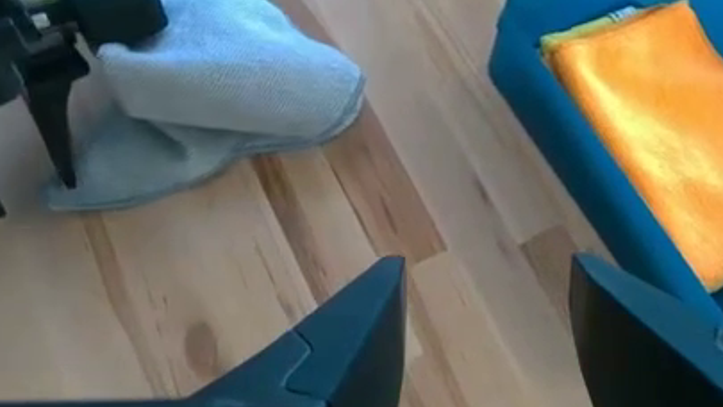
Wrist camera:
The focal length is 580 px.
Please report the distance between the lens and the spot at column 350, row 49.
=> 419 mm.
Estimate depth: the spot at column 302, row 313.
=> 347 mm.
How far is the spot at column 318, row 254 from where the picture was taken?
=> 361 mm.
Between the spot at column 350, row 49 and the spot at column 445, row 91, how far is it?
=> 75 mm.
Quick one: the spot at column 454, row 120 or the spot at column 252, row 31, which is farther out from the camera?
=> The spot at column 454, row 120.
